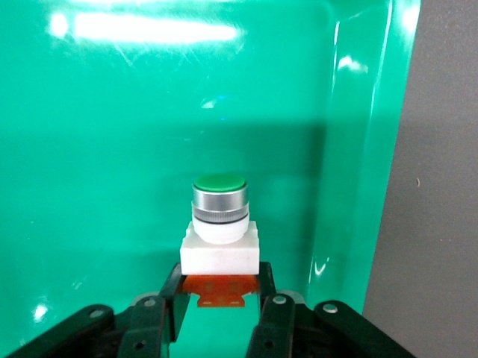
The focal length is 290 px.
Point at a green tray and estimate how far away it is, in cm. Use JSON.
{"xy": [131, 98], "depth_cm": 15.0}
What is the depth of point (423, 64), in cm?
15.0
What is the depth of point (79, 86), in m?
0.15
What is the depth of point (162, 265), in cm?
18.2
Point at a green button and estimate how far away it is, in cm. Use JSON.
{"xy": [218, 183], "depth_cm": 13.7}
